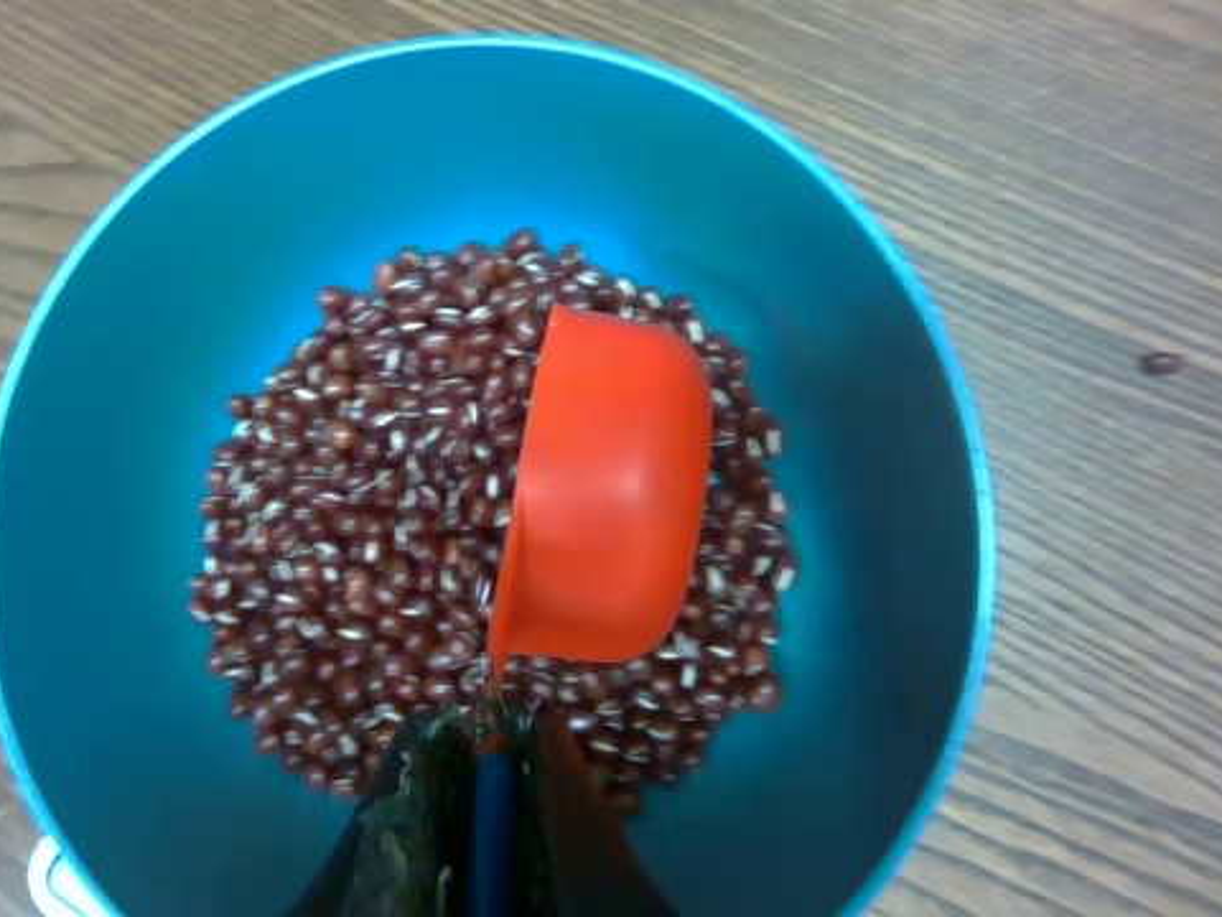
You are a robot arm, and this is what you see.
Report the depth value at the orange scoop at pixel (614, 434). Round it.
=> Approximately 0.13 m
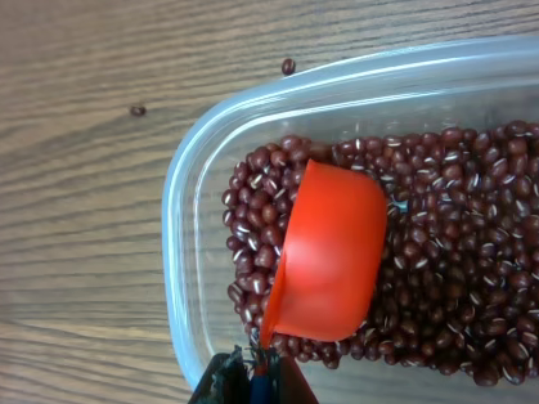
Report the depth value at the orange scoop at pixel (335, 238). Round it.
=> Approximately 0.13 m
